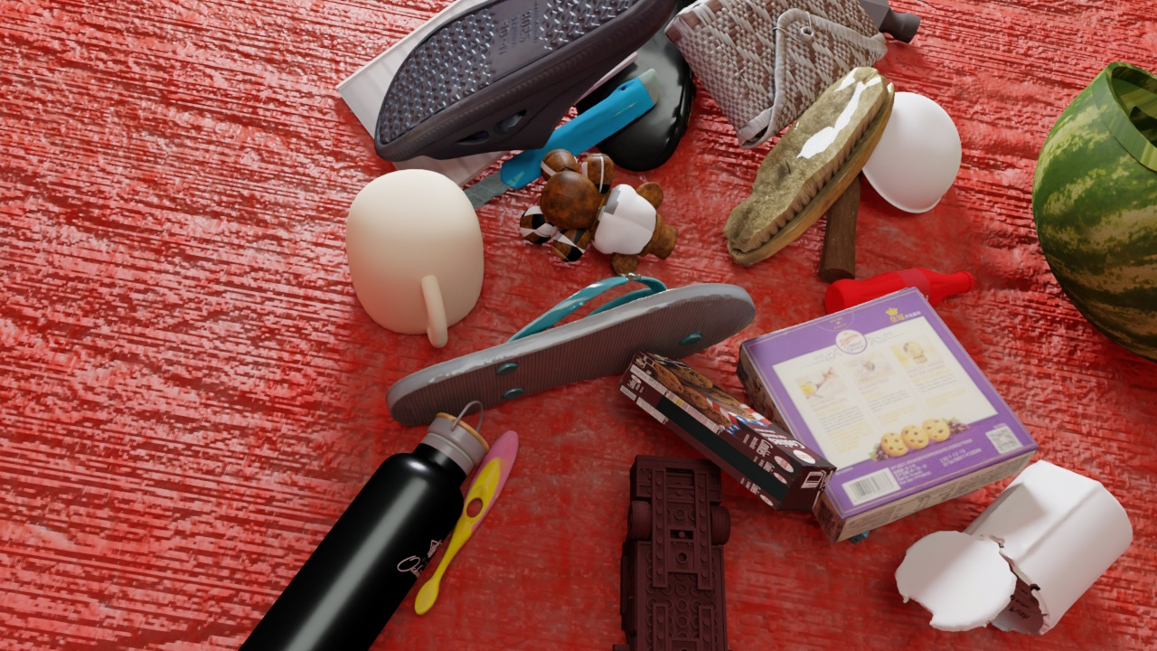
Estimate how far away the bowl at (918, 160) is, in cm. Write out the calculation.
Opposite edges: (939, 104), (894, 207)
True size across the line of sight ≈ 9.3 cm
Size in the image = √((939 - 894)² + (207 - 104)²) = 112 px
Focal length ≈ 830 px
Depth = focal length · true size / size in the image = 830 · 9.3 / 112 = 68.9 cm
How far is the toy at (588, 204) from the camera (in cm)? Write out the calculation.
Opposite edges: (541, 192), (676, 244)
True size across the line of sight ≈ 11.2 cm
Size in the image = √((676 - 541)² + (244 - 192)²) = 145 px
Depth = focal length · true size / size in the image = 830 · 11.2 / 145 = 64.1 cm
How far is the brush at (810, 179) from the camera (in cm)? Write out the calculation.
Opposite edges: (887, 82), (732, 258)
True size across the line of sight ≈ 18.8 cm
Size in the image = √((887 - 732)² + (258 - 82)²) = 235 px
Depth = focal length · true size / size in the image = 830 · 18.8 / 235 = 66.4 cm
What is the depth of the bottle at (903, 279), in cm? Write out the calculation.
Opposite edges: (825, 294), (974, 283)
True size across the line of sight ≈ 11.8 cm
Size in the image = √((974 - 825)² + (294 - 283)²) = 149 px
Depth = focal length · true size / size in the image = 830 · 11.8 / 149 = 65.7 cm
